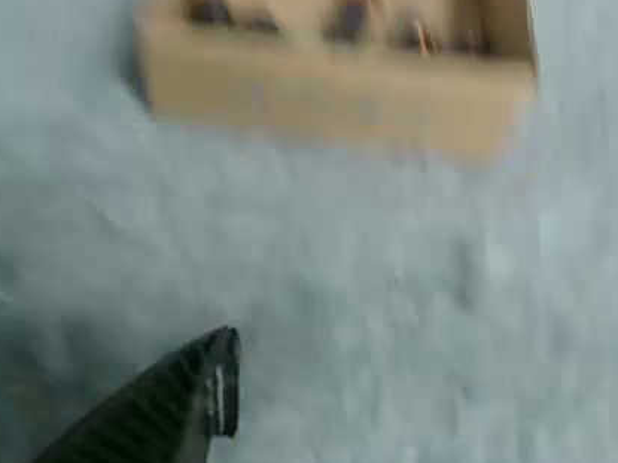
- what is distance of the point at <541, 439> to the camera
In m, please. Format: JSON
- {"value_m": 0.218}
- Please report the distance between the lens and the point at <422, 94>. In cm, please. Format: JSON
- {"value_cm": 26.6}
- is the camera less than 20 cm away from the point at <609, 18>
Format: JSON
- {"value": false}
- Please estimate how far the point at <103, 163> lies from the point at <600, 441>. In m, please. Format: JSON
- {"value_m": 0.200}
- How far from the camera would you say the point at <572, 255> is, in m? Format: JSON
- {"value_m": 0.254}
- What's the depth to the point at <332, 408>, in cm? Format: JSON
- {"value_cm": 21.7}
